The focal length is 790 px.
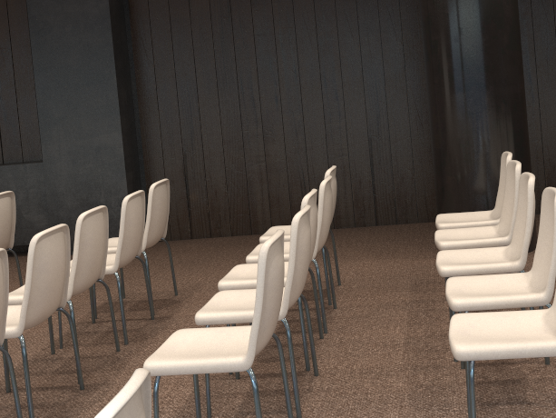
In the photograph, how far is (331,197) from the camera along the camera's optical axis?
16.2 ft

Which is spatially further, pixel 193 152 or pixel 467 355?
pixel 193 152

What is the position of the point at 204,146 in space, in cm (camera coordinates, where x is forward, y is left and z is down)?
(825, 75, -65)

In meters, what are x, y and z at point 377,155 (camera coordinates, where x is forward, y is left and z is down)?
(7.97, -1.01, -0.54)

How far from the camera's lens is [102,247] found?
4.64m

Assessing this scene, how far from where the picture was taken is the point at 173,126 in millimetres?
8270

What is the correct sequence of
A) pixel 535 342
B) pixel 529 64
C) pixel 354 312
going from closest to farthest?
pixel 535 342 < pixel 354 312 < pixel 529 64

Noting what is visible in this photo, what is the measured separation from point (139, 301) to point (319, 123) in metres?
2.85

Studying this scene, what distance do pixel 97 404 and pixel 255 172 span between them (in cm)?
434

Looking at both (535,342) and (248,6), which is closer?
(535,342)

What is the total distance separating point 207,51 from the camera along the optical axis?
26.5 ft

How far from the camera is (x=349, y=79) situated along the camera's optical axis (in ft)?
25.9

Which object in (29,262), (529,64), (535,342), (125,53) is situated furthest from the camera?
(125,53)

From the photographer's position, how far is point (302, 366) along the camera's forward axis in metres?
4.32

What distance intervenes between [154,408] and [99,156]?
5240 mm

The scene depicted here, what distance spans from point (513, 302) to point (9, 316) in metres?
2.47

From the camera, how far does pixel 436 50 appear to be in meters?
6.14

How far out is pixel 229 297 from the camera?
4.03m

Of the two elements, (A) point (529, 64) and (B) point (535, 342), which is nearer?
(B) point (535, 342)

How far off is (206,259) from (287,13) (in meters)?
2.58

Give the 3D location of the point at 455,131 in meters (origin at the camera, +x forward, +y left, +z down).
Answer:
(6.14, -1.40, -0.61)

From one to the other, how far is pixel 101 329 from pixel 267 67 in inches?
139

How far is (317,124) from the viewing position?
316 inches
